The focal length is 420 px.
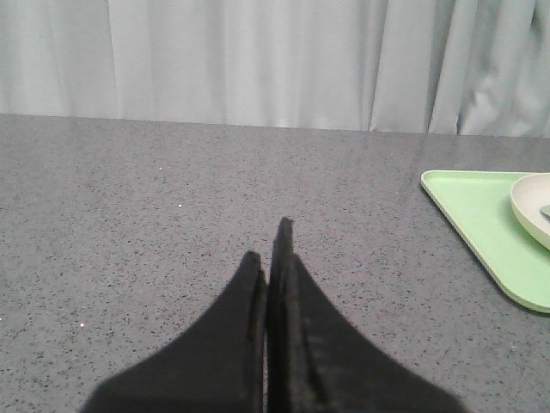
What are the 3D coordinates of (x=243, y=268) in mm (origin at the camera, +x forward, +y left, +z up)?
(111, 8, -21)

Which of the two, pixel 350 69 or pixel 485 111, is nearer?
pixel 350 69

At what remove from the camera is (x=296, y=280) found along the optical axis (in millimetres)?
99

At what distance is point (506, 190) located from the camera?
584 mm

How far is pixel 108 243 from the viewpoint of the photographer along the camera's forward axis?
0.434m

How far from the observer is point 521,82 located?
753 mm

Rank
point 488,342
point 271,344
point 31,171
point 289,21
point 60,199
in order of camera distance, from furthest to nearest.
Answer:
point 289,21, point 31,171, point 60,199, point 488,342, point 271,344

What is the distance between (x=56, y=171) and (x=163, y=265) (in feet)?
0.838

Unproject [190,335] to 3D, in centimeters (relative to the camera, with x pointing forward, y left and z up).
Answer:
(7.5, 1.5, -2.6)

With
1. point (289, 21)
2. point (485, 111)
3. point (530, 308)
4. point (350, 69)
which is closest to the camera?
point (530, 308)

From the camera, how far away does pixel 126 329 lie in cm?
33.8

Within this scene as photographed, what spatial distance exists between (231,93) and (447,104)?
0.383m

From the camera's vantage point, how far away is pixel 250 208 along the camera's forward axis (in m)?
0.510

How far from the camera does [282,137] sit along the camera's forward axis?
72.0cm

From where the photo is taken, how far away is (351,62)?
0.714m

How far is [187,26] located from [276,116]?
8.19 inches

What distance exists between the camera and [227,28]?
676 mm

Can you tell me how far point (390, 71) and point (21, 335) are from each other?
634mm

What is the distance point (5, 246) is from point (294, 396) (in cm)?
44.2

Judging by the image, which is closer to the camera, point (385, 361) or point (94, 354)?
point (385, 361)

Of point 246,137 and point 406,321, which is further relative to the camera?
point 246,137

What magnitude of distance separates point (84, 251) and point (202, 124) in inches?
14.86

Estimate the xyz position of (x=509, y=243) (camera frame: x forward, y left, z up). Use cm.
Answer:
(47.1, -25.9, -6.3)
